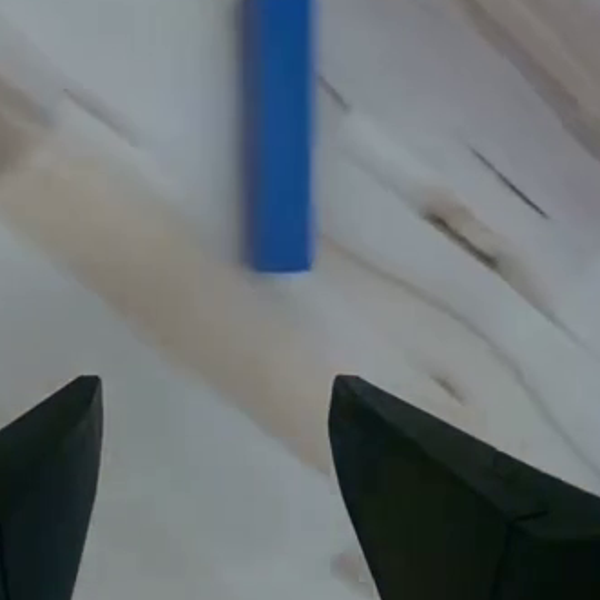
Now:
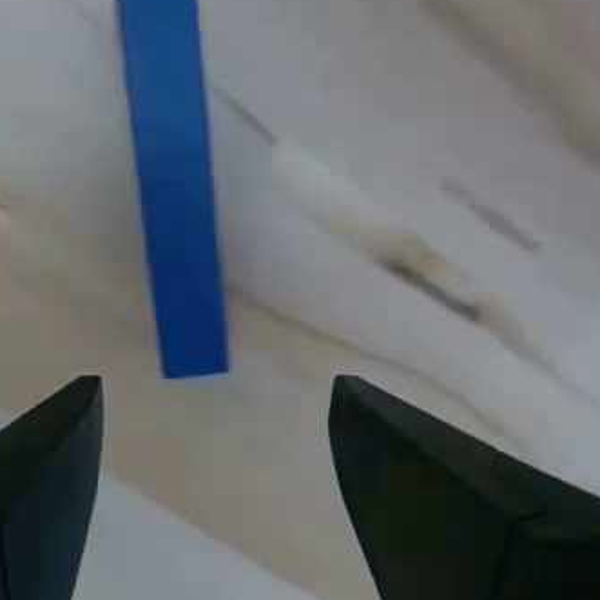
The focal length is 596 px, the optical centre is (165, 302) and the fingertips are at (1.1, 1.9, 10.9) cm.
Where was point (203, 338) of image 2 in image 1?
[289, 242]
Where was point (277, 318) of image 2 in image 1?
[336, 249]
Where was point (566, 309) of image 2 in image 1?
[568, 268]
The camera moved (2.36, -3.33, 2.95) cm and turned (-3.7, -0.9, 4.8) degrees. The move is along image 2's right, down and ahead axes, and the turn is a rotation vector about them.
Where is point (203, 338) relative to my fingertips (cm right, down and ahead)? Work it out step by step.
Match in image 1: (289, 242)
Lens distortion: small
Corrected for the turn = (289, 242) rotated by (3.7, 0.9, -4.8) degrees = (293, 192)
Shift in y = 192 − 338 = -146 px
Pixels from centre = 192 − 302 = -110 px
Depth = (focal length × move down − pixels from centre × move ahead) ÷ shift = (596 × (-3.33) − (-110) × 2.95) ÷ (-146) = (-1984.68 − (-324.5)) ÷ (-146) = -1660.18 ÷ (-146) = 11.4 cm
Right of the camera = (x − centre x) × depth ÷ focal length = (203 − 165) × 11.4 ÷ 596 = 0.7 cm
Down from the camera = (y − centre y) × depth ÷ focal length = (338 − 302) × 11.4 ÷ 596 = 0.7 cm
Offset = (right, down, depth) − fingertips = (0.7, 0.7, 11.4) − (1.1, 1.9, 10.9) = (-0.4, -1.2, 0.5) cm
Would closing now pinch that exact spot? maybe
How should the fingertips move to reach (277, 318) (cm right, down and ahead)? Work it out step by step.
Match in image 1: (336, 249)
Lens distortion: small
Corrected for the turn = (336, 249) rotated by (3.7, 0.9, -4.8) degrees = (341, 195)
Shift in y = 195 − 318 = -123 px
Pixels from centre = 195 − 302 = -107 px
Depth = (focal length × move down − pixels from centre × move ahead) ÷ shift = (596 × (-3.33) − (-107) × 2.95) ÷ (-123) = (-1984.68 − (-315.65)) ÷ (-123) = -1669.03 ÷ (-123) = 13.6 cm
Right of the camera = (x − centre x) × depth ÷ focal length = (277 − 165) × 13.6 ÷ 596 = 2.6 cm
Down from the camera = (y − centre y) × depth ÷ focal length = (318 − 302) × 13.6 ÷ 596 = 0.4 cm
Offset = (right, down, depth) − fingertips = (2.6, 0.4, 13.6) − (1.1, 1.9, 10.9) = (1.5, -1.5, 2.7) cm
Would closing now pinch that exact spot? no
